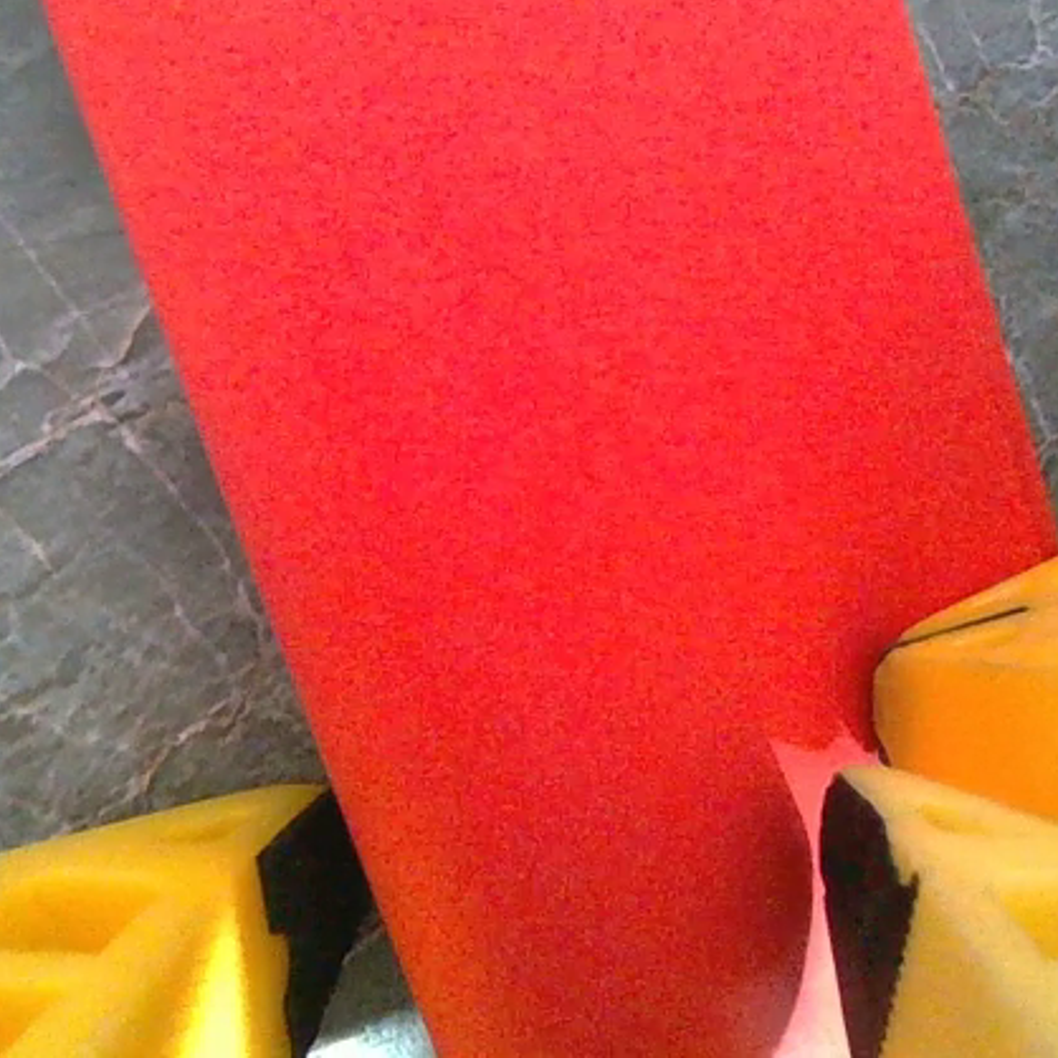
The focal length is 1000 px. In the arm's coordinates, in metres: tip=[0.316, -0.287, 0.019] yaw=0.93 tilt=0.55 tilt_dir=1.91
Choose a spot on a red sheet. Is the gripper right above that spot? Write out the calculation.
Red sheet: pixel (530, 170)
Spot straight below the gripper: (555, 821)
Offset right in the picture: about -0.002 m
Offset up in the picture: about 0.061 m
Picture right, in the arm's axes = (cos(yaw), sin(yaw)) = (cos(0.93), sin(0.93)) = (0.598, 0.802)
Picture up, in the arm's axes = (-sin(yaw), cos(yaw)) = (-0.802, 0.598)
Move = offset right * picture right + offset up * picture up = -0.002 * (0.598, 0.802) + 0.061 * (-0.802, 0.598) = (-0.050, 0.035) m
Target = tip + move = (0.316, -0.287) + (-0.050, 0.035) = (0.266, -0.252) m
Distance to move = sqrt((-0.050)^2 + 0.035^2) = 0.061 m
Lined up (within 0.02 m)? 0.061 >= 0.02, so no
